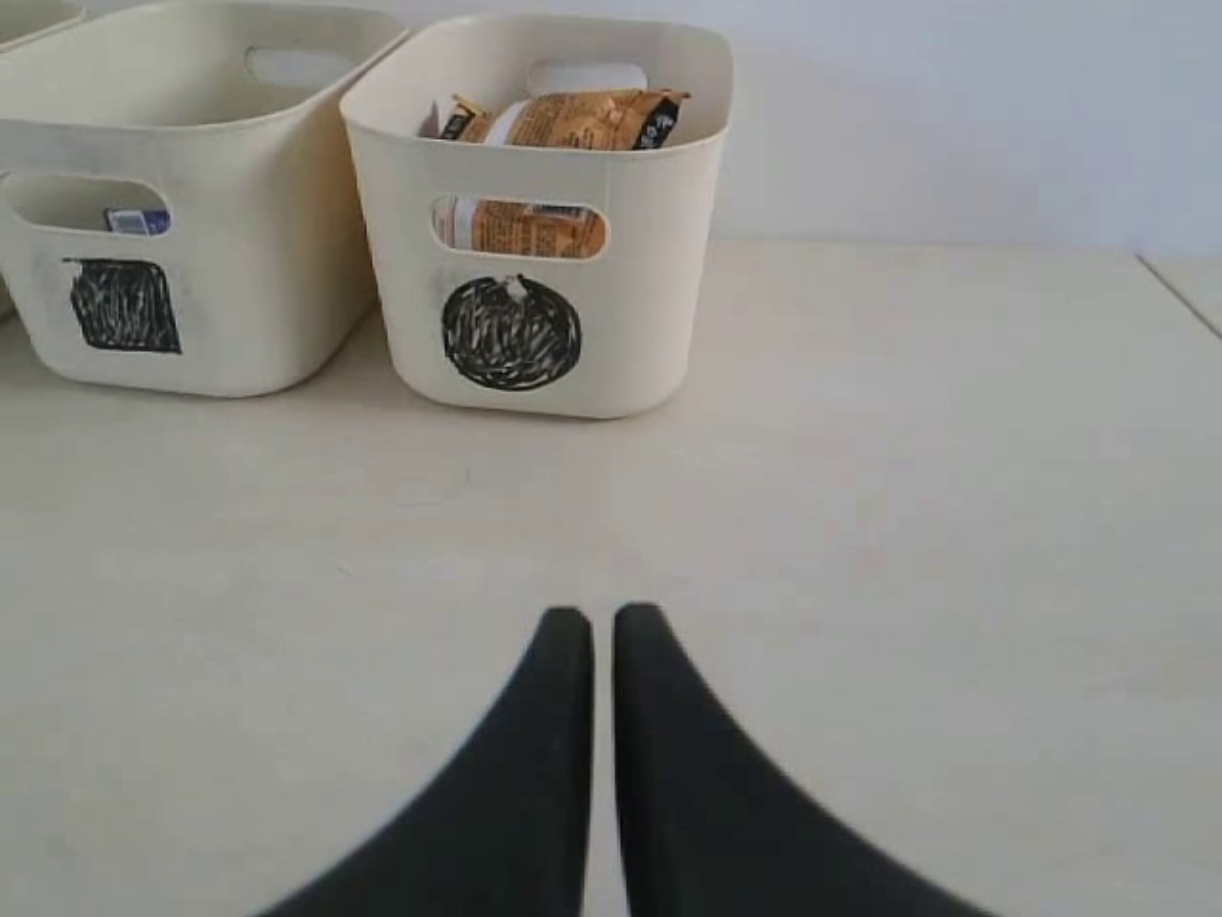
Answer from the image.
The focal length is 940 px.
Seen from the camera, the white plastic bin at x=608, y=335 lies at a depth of 44.3 cm.
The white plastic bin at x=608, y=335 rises 14.4 cm from the table.
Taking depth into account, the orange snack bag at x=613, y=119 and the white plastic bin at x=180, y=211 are 21.9 cm apart.
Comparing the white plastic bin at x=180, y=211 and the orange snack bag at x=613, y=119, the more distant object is the orange snack bag.
